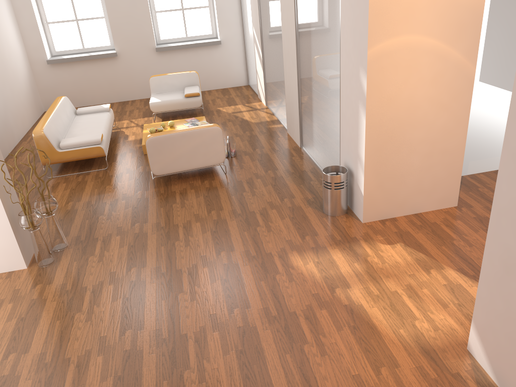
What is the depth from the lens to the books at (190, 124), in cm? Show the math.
Opposite edges: (183, 124), (198, 122)
Actual size across the line of sight ≈ 24.2 cm
Size in the image = √((198 − 183)² + (124 − 122)²) = 15 px
Focal length ≈ 450 px
Distance from the camera = focal length × actual size / size in the image = 450 × 24.2 / 15 = 726.0 cm
